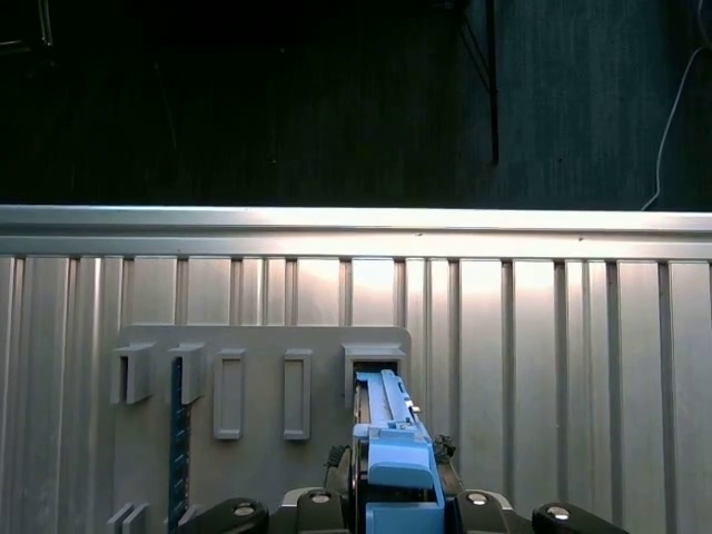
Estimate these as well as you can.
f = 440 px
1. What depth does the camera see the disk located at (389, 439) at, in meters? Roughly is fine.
0.14 m
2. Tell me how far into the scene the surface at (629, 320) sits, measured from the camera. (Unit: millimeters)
325 mm
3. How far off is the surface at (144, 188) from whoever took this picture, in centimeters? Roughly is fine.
113 cm
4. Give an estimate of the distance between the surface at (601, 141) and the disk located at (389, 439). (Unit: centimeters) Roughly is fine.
126 cm
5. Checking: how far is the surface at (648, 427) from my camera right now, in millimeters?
320 mm
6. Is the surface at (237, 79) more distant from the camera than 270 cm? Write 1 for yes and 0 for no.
0
